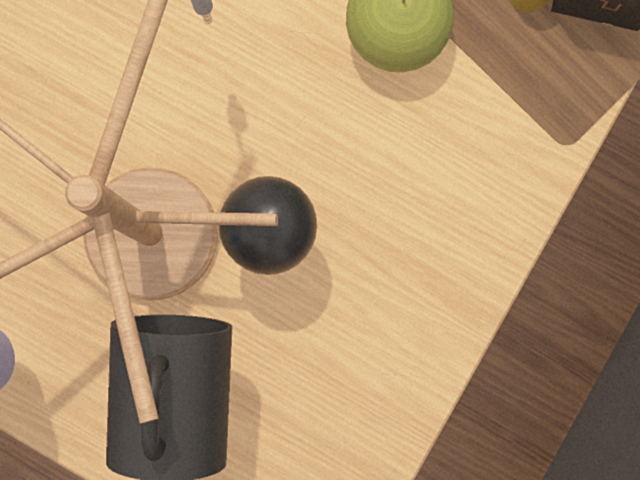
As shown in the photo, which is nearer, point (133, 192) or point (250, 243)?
point (250, 243)

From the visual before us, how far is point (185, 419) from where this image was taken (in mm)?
614

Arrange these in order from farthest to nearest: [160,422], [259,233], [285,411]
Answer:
[285,411], [259,233], [160,422]

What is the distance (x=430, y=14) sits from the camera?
2.349 feet

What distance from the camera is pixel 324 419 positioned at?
0.76 metres

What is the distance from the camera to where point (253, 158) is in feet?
2.55

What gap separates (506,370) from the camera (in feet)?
5.21

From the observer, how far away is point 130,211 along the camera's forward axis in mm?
631

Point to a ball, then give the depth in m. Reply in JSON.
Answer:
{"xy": [270, 240], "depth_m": 0.653}

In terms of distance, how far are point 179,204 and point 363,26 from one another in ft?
0.62

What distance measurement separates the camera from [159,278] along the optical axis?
2.477 feet

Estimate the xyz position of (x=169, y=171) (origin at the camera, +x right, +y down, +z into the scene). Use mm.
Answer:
(-113, -52, 765)

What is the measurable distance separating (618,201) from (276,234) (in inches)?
42.67

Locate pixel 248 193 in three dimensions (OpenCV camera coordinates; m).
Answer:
(-0.047, -0.030, 0.661)

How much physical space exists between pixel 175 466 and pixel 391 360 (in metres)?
0.21

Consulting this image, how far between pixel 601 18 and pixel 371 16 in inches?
7.39

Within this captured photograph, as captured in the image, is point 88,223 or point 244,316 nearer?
point 88,223

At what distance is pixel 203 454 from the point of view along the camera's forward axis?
0.62 metres
